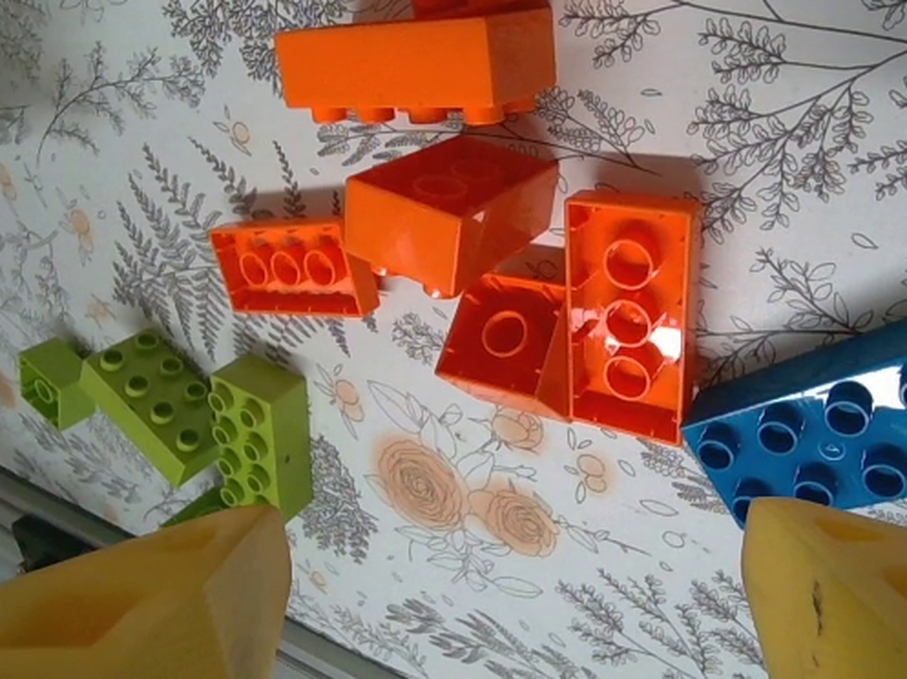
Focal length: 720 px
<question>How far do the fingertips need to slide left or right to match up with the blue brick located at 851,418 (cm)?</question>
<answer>7.3 to the right</answer>
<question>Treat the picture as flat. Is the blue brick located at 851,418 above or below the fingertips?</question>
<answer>above</answer>
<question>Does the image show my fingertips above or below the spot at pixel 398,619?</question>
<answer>above</answer>
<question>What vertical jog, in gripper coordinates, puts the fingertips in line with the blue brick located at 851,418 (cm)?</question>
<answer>2.3 down</answer>
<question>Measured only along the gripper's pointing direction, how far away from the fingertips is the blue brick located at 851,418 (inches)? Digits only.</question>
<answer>2.1</answer>
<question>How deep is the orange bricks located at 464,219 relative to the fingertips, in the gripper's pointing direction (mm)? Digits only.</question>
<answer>72</answer>
